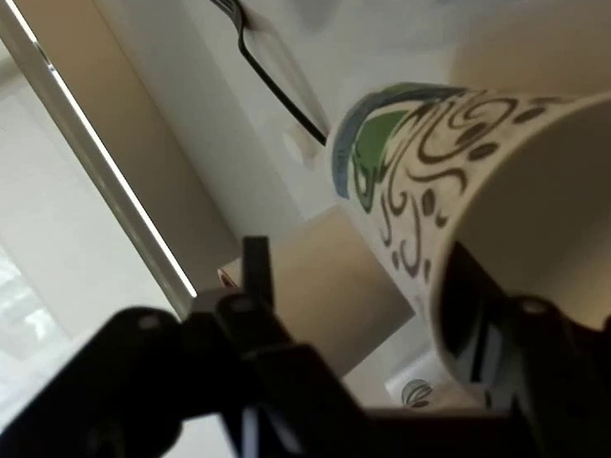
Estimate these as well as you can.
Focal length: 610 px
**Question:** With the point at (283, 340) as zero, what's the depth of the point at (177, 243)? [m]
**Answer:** Around 0.897 meters

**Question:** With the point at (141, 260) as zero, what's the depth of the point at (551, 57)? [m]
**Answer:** Around -0.862 meters

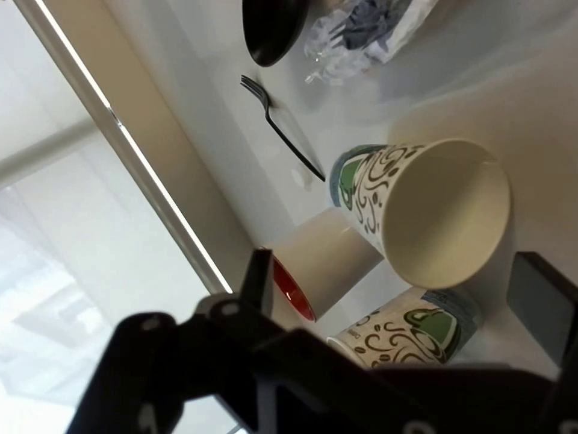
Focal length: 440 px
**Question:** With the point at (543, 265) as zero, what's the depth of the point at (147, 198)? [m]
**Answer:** Around 0.937 meters

